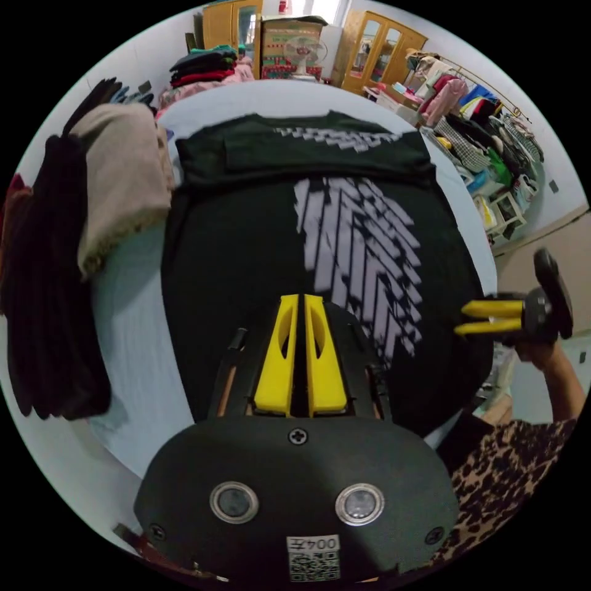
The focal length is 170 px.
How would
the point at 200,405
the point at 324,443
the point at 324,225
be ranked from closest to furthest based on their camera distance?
1. the point at 324,443
2. the point at 200,405
3. the point at 324,225

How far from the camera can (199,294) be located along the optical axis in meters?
0.198

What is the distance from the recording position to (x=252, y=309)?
201mm

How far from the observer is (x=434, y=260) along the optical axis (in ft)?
0.792

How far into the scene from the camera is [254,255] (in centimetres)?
21.1

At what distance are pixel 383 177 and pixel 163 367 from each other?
0.471m

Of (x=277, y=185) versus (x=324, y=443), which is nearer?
(x=324, y=443)

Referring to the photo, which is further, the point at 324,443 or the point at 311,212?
the point at 311,212

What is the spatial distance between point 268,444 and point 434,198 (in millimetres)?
472

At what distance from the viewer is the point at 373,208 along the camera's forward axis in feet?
0.792

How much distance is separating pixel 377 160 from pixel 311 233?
0.226 m

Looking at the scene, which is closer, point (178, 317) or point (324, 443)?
point (324, 443)

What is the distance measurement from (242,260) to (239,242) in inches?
1.03

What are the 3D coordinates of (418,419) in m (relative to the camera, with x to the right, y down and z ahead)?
(0.197, 0.191, 0.199)

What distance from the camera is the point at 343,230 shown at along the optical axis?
0.750 ft

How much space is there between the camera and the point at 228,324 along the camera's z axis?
0.643 feet

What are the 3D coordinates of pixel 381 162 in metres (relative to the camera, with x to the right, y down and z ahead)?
(0.166, -0.271, 0.249)

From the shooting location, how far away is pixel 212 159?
0.705 ft

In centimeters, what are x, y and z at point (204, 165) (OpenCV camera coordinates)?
(-15.3, -22.4, 20.8)

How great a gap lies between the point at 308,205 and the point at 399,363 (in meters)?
0.260

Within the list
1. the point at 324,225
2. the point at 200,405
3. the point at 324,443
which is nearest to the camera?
the point at 324,443

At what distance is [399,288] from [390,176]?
0.222 m

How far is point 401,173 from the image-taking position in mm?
250
